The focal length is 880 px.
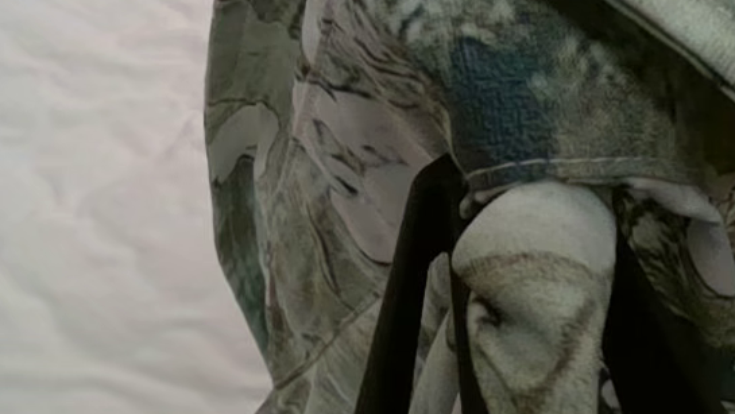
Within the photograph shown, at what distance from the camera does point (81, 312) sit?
0.56 meters

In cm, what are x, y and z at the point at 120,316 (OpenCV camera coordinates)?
(-15.4, 7.0, 56.5)

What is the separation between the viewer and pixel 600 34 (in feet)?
0.40

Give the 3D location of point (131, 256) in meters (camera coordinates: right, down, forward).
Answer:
(-0.155, 0.034, 0.596)

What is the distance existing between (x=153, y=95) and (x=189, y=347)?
0.23 meters

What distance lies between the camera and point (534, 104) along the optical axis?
11.8cm

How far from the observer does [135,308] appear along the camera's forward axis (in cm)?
57.1

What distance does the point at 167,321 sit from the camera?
565mm

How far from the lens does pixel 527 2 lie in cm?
12.1

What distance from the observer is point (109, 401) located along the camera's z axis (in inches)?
20.73

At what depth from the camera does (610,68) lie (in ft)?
0.39

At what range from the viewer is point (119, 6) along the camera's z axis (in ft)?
2.48

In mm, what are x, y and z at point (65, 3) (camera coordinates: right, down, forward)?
(-249, -169, 750)
